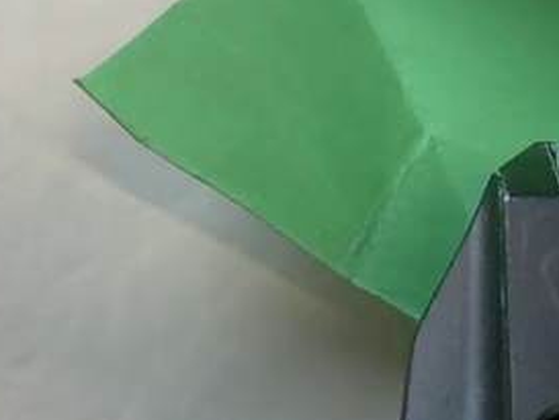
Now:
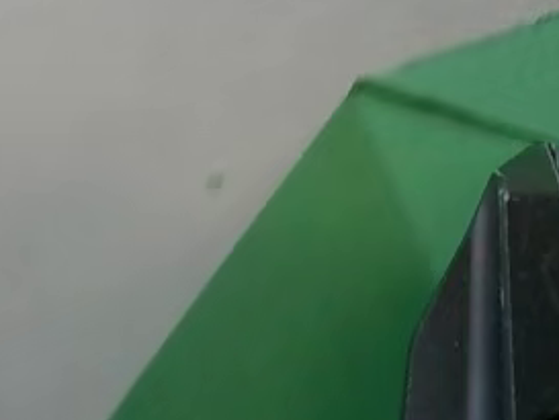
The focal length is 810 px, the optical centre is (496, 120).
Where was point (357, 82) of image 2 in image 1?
out of view
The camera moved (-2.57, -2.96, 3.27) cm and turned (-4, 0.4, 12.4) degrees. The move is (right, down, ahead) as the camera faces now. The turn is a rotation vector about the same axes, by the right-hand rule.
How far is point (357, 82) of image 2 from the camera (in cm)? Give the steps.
In image 1: out of view, so can't triangulate
Depth by eye ≈ 10.6 cm
